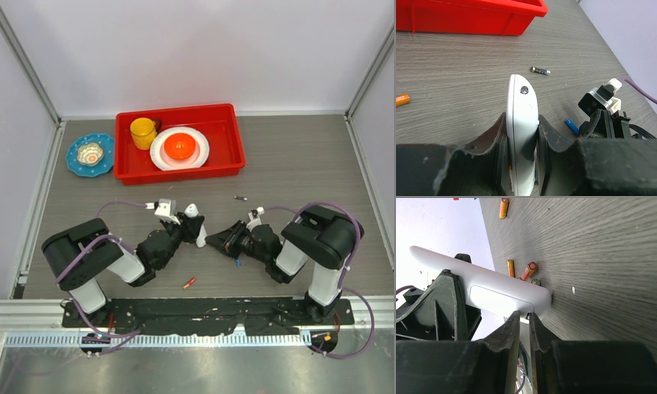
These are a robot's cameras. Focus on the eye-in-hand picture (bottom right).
The forward offset of the back cover located at (493, 300) from the gripper's fingertips along the gripper's axis is 0.9 cm.
With respect to the gripper tips, the lateral displacement of the back cover located at (493, 300) is 2.8 cm left.
